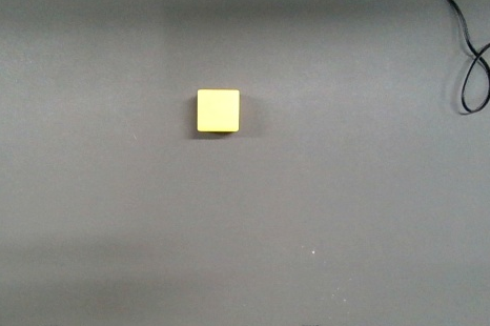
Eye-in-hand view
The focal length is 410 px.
Input: How wide is the yellow block near column 217, row 103 from the gripper's point of view? Report lengths in centimetres. No need to be exact.
Output: Probably around 5 centimeters.
Input: Range to the yellow block near column 217, row 103? Report lengths in centimetres. No need to be exact.
Output: It's about 49 centimeters away.
